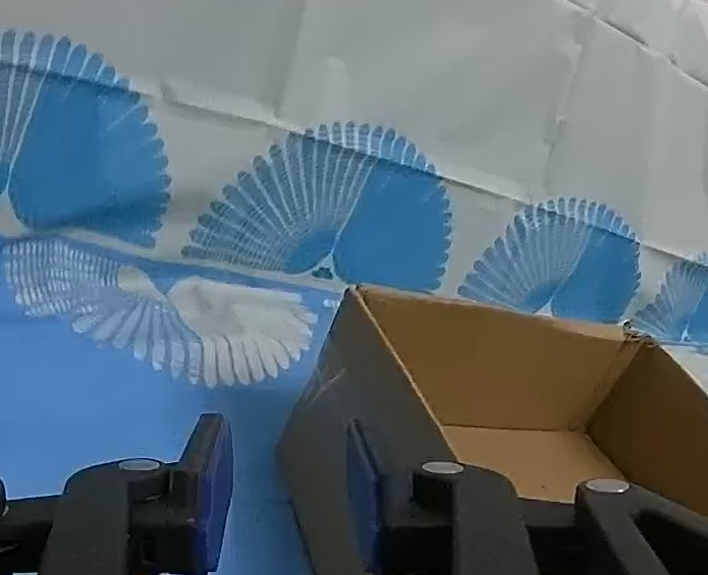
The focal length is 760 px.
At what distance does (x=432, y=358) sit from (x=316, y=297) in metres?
0.210

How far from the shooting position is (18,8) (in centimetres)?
49.8

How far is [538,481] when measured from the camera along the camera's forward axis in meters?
0.543

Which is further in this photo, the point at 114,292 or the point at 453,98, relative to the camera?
the point at 453,98

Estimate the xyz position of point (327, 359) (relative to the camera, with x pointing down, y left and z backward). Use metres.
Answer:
(0.045, 0.016, -0.473)

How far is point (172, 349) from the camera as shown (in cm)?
54.9

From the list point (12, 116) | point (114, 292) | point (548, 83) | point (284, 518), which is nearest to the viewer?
point (284, 518)

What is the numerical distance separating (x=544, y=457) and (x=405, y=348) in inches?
6.46

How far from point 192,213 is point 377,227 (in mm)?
185

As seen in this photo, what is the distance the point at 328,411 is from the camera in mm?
456

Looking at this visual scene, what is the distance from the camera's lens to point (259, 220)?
655 mm

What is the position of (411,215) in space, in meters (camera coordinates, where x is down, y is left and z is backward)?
(-0.069, -0.055, -0.731)

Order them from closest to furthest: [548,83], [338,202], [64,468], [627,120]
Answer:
[64,468] < [338,202] < [548,83] < [627,120]

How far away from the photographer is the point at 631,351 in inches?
23.31

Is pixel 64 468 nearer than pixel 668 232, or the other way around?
pixel 64 468

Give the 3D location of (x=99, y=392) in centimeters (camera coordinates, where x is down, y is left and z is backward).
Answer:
(7.1, 16.8, -48.1)

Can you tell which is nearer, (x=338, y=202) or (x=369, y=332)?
(x=369, y=332)

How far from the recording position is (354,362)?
44.0 cm

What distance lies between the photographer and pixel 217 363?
1.834 ft

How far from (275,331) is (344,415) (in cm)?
19.3

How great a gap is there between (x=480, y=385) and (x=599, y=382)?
4.67 inches

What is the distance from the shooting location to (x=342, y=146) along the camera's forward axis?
667 millimetres

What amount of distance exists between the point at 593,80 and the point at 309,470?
1.816 ft
